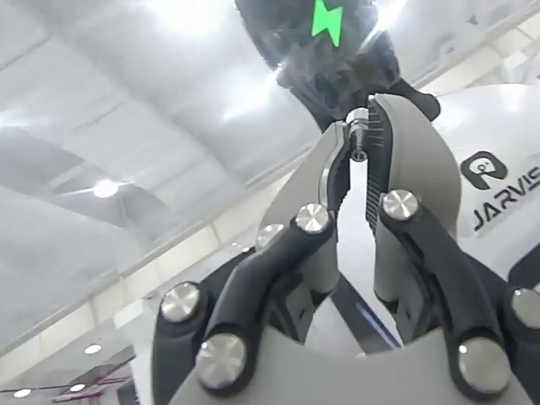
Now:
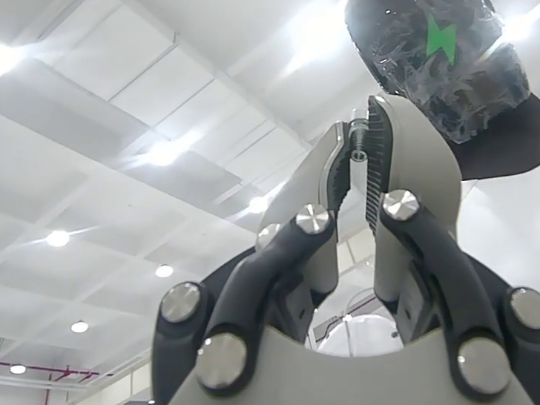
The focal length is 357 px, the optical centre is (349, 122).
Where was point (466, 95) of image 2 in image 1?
[347, 75]
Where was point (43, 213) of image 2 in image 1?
out of view
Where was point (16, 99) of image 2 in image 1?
out of view
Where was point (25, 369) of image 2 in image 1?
out of view
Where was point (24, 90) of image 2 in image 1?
out of view
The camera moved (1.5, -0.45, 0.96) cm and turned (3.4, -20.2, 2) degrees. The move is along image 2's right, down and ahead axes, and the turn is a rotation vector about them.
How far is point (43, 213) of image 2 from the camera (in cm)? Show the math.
Match in image 1: out of view, so can't triangulate
Estimated depth: about 429.8 cm
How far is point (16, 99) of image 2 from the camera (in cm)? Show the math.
Match in image 1: out of view, so can't triangulate
Estimated depth: about 366.5 cm
